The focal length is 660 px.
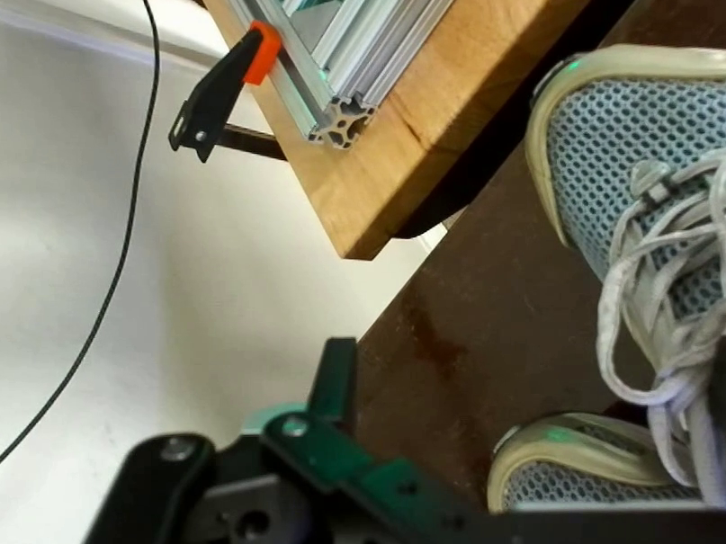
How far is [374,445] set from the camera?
402 mm

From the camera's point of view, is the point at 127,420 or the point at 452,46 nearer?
the point at 452,46

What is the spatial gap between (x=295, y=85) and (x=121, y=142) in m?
0.672

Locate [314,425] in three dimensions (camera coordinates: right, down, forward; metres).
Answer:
(-0.008, 0.027, 0.117)

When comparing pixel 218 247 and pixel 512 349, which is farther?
pixel 218 247

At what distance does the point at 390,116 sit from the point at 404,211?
63mm

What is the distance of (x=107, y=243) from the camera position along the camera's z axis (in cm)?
86.0

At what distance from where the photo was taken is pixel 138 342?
77.4 cm

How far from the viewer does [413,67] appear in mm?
404

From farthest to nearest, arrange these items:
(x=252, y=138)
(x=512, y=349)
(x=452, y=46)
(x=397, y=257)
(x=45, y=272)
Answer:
(x=397, y=257) → (x=45, y=272) → (x=252, y=138) → (x=452, y=46) → (x=512, y=349)

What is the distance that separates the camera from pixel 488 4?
1.194 ft

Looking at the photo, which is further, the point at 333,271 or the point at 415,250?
the point at 415,250

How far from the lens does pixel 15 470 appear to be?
0.596m

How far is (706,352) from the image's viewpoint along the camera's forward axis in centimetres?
15.9

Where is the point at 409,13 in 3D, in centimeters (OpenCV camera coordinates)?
(2.7, -14.8, 37.7)

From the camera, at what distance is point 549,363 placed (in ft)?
1.029

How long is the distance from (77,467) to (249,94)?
0.377m

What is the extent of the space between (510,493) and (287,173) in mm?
1018

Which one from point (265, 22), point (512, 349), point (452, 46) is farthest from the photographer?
point (265, 22)

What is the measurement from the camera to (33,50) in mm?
1061

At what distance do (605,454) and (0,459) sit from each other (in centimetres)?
51.8

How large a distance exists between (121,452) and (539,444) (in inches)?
20.69

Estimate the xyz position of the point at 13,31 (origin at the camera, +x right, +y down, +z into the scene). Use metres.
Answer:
(-0.535, -0.370, 1.065)
